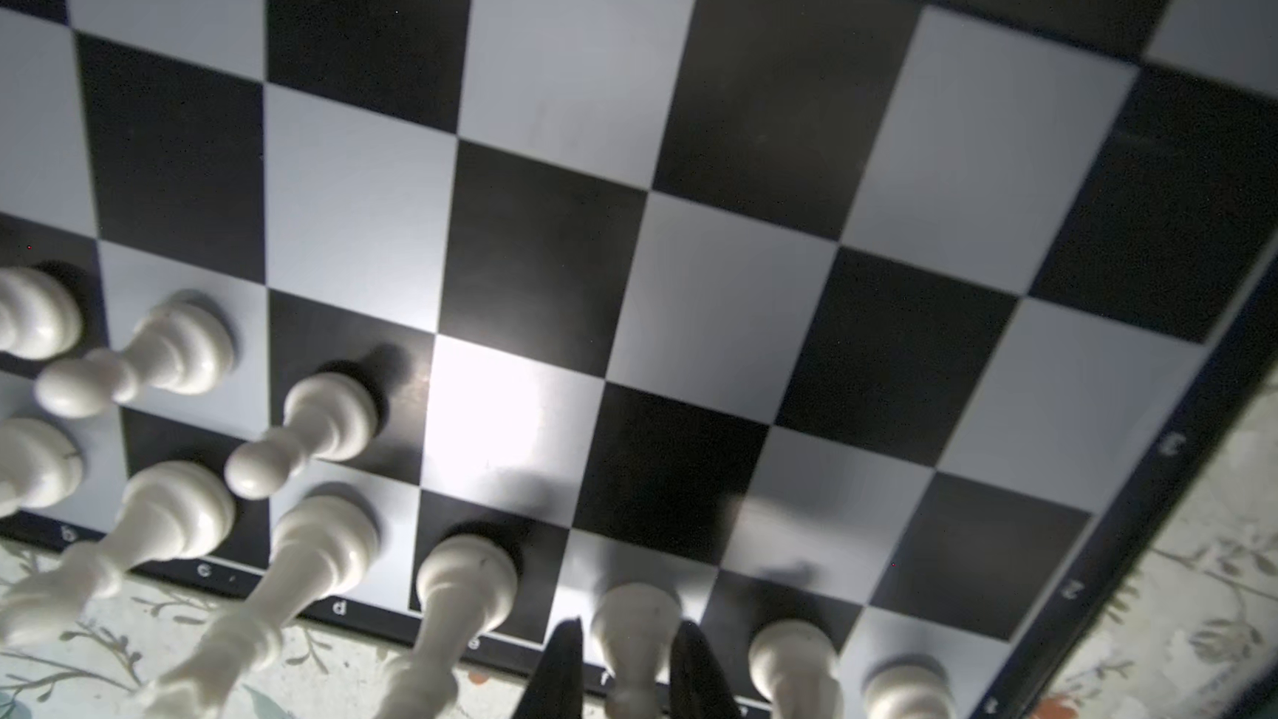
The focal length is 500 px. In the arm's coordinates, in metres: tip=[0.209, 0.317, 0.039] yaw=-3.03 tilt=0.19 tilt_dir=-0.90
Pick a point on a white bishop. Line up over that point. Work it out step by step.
White bishop: at (636, 671)
Spot straight below the gripper: (623, 649)
Gap right in the picture ~ 0.003 m
Gap up in the picture ~ 0.000 m
Picture right, in the arm's axes = (cos(yaw), sin(yaw)) = (cos(-3.03), sin(-3.03)) = (-0.994, -0.111)
Picture up, in the arm's axes = (-sin(yaw), cos(yaw)) = (0.111, -0.994)
Move = gap right * picture right + gap up * picture up = 0.003 * (-0.994, -0.111) + 0.000 * (0.111, -0.994) = (-0.003, 0.000) m
Goal = tip + move = (0.209, 0.317) + (-0.003, 0.000) = (0.206, 0.317) m
Length of the move = sqrt((-0.003)**2 + 0.000**2) = 0.003 m
Lined up already (within 0.02 m)? 0.003 < 0.02, so yes
